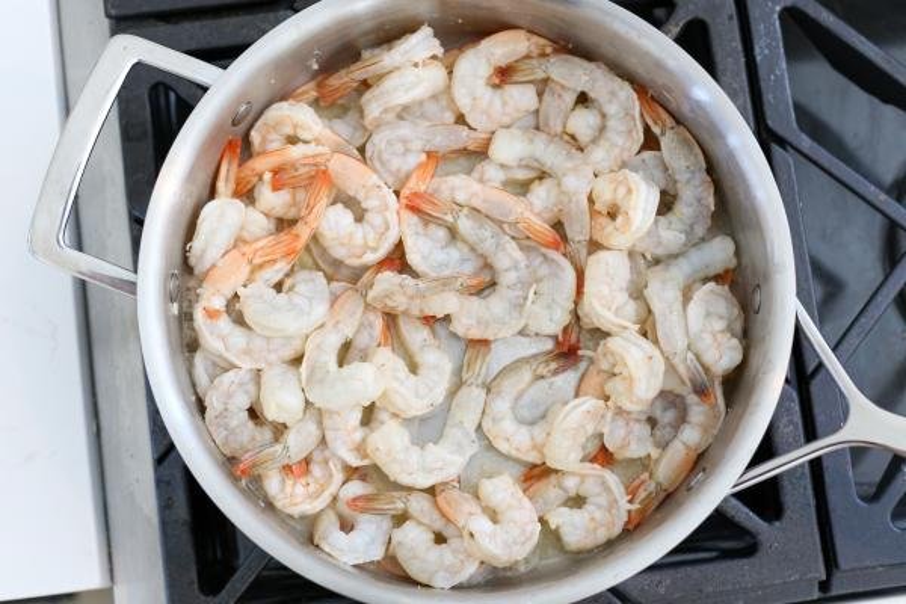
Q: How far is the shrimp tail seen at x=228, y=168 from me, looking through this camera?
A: About 0.896 metres
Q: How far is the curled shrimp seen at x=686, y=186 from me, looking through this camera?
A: About 0.905 metres
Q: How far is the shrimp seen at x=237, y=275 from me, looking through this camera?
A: About 0.873 metres
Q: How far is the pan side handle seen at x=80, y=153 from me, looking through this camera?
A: About 0.845 metres
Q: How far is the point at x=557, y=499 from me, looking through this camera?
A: About 0.896 metres
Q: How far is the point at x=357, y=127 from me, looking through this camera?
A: About 0.922 metres
